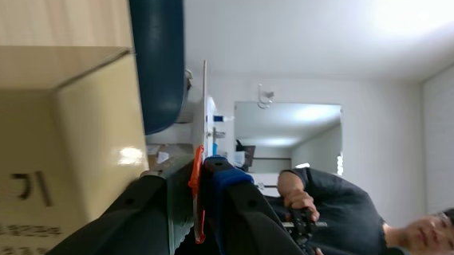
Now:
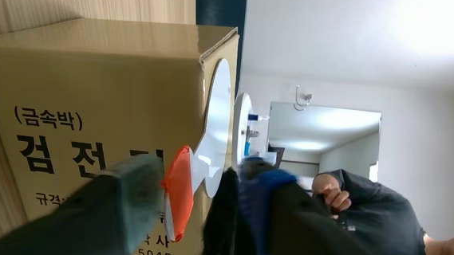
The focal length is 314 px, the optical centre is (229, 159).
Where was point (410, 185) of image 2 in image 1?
[374, 172]
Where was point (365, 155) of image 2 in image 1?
[332, 147]
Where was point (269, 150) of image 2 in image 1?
[238, 149]
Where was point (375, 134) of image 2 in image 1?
[338, 126]
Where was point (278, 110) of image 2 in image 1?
[243, 109]
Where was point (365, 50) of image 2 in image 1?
[319, 46]
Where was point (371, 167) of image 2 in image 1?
[338, 158]
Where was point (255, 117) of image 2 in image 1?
[220, 118]
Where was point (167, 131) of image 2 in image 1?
[41, 154]
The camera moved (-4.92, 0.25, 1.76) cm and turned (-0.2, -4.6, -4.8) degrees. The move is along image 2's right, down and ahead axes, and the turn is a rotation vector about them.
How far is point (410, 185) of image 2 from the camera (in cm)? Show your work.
In image 1: (374, 172)
Lens distortion: small
With the camera's turn undone = (374, 172) rotated by (0.2, 4.6, 4.8) degrees = (404, 185)
Disparity in x = 404 - 410 = -6 px, too small to triangulate
Estimated depth: about 253.8 cm
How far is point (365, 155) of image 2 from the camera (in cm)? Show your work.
In image 1: (332, 147)
Lens distortion: small
With the camera's turn undone = (332, 147) rotated by (0.2, 4.6, 4.8) degrees = (361, 156)
Disparity in x = 361 - 365 = -4 px, too small to triangulate
Estimated depth: about 277.7 cm
